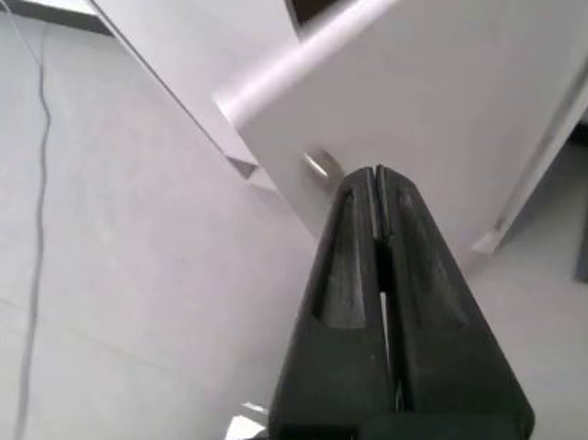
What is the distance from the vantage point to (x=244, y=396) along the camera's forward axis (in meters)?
1.028

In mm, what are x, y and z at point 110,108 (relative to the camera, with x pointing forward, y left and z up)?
(1350, 500, 308)

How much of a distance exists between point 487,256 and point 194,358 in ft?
2.225

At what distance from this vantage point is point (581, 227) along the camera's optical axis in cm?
93.4

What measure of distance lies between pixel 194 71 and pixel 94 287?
0.796 meters

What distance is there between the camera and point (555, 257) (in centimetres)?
93.7

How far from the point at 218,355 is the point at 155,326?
173 mm

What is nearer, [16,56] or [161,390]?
[161,390]

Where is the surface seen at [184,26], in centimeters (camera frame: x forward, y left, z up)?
(49.7, 11.2, 20.0)

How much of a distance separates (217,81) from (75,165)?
883 millimetres

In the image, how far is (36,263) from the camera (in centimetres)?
126.8

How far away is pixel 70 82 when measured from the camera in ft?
4.659

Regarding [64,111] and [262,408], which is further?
[64,111]

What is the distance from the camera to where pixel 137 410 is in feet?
3.561

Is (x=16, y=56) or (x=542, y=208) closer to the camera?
(x=542, y=208)

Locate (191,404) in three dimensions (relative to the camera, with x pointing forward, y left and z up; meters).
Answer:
(1.054, 0.217, -0.398)

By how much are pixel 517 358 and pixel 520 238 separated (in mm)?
247

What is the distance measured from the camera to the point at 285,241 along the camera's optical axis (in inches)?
43.19

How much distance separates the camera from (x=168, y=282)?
1.146 m

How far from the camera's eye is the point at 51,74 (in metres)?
1.449

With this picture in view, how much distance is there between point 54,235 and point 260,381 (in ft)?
2.201
